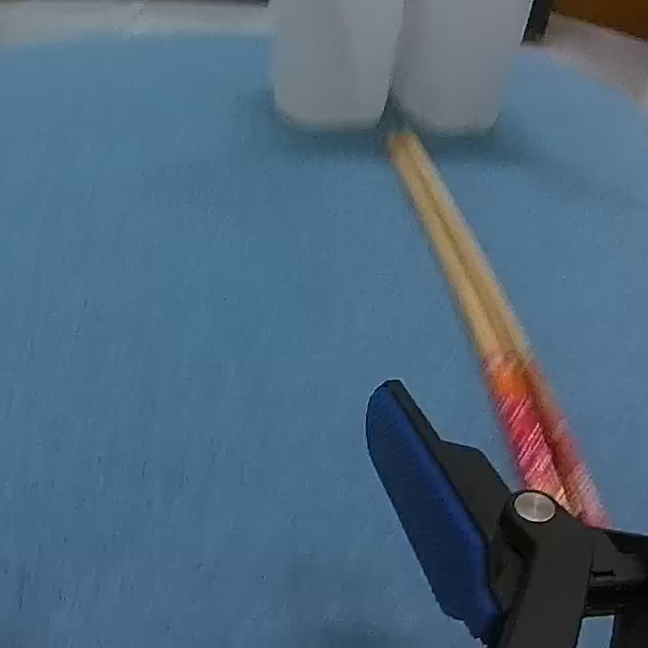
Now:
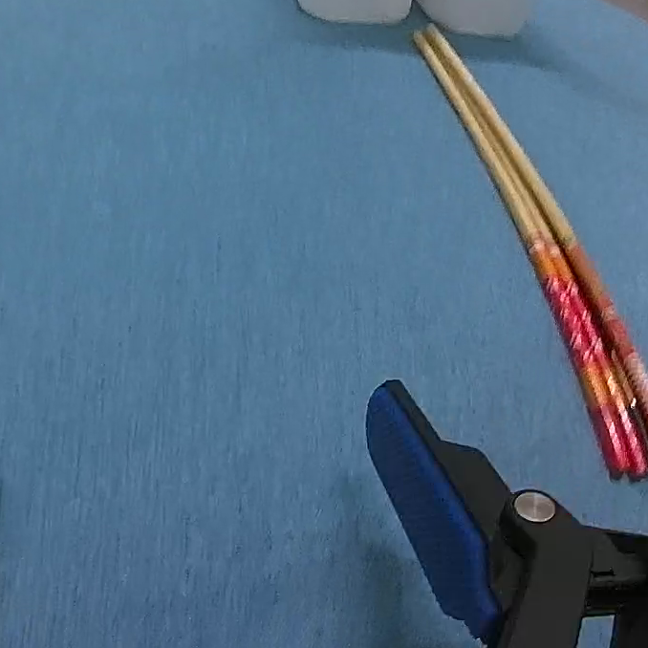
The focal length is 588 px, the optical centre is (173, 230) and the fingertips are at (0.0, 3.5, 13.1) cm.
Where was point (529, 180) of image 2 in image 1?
[489, 296]
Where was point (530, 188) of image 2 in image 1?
[490, 305]
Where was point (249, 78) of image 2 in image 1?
[224, 188]
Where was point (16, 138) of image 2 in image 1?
[2, 235]
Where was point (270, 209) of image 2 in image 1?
[239, 329]
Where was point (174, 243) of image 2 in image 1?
[149, 357]
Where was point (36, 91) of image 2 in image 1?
[20, 199]
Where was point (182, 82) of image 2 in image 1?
[158, 189]
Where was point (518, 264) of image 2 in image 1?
[474, 379]
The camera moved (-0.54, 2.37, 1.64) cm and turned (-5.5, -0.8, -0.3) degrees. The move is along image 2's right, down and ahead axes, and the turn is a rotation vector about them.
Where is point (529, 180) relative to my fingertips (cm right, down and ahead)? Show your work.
In image 1: (489, 296)
Lens distortion: too large to triangulate
Depth ≈ 19.2 cm
Right of the camera ≈ 13.4 cm
Down from the camera ≈ -1.9 cm
From the fingertips = (right, down, depth) − fingertips = (13.4, -1.9, 19.2) − (0.0, 3.5, 13.1) = (13.4, -5.4, 6.1) cm
Between the fingers? no
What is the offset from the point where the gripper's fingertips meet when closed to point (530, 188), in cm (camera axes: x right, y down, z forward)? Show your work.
In image 1: (490, 305)
Lens distortion: too large to triangulate
Depth ≈ 19.0 cm
Right of the camera ≈ 13.4 cm
Down from the camera ≈ -1.6 cm
From the fingertips = (right, down, depth) − fingertips = (13.4, -1.6, 19.0) − (0.0, 3.5, 13.1) = (13.4, -5.1, 5.9) cm
Between the fingers? no
